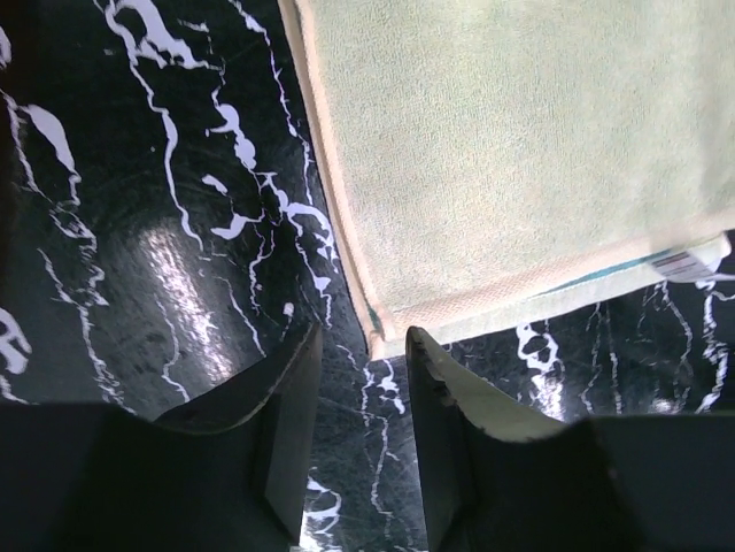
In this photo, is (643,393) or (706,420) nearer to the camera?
(706,420)

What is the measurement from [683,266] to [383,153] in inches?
8.08

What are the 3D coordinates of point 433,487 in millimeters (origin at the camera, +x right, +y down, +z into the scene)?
(14, 44, 95)

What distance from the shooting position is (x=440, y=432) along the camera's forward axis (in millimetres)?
86

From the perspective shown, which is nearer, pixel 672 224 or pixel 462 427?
pixel 462 427

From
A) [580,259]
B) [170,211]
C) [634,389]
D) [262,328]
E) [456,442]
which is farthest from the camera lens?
[634,389]

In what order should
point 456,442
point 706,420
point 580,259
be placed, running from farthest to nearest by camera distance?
1. point 580,259
2. point 456,442
3. point 706,420

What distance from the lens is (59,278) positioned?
0.192 meters

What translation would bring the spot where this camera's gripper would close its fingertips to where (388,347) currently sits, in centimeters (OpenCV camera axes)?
(1.2, 1.6, 8.7)

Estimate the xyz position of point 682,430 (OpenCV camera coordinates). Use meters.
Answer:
(0.024, 0.011, 0.034)

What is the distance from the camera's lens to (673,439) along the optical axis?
3.3cm

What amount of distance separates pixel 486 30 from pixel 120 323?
21.8 cm

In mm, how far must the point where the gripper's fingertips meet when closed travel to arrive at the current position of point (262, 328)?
88

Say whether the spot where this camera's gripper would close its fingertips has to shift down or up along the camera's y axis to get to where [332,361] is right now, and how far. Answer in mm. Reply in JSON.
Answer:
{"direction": "down", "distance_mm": 23}

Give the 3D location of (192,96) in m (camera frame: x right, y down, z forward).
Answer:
(-0.074, -0.077, 0.187)

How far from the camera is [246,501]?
0.066 metres

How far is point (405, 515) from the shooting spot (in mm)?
277

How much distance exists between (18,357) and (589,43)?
12.12 inches

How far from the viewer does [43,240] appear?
0.613 ft

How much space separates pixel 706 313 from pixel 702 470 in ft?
1.092

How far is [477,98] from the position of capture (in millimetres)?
216

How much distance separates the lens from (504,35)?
211 mm

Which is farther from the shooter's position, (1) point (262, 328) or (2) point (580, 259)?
(2) point (580, 259)

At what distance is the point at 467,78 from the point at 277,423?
7.45 inches

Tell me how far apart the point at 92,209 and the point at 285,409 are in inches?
5.95

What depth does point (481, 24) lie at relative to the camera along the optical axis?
207 mm

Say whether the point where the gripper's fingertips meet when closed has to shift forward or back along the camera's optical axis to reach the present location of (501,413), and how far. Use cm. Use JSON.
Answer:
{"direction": "back", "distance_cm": 7.1}
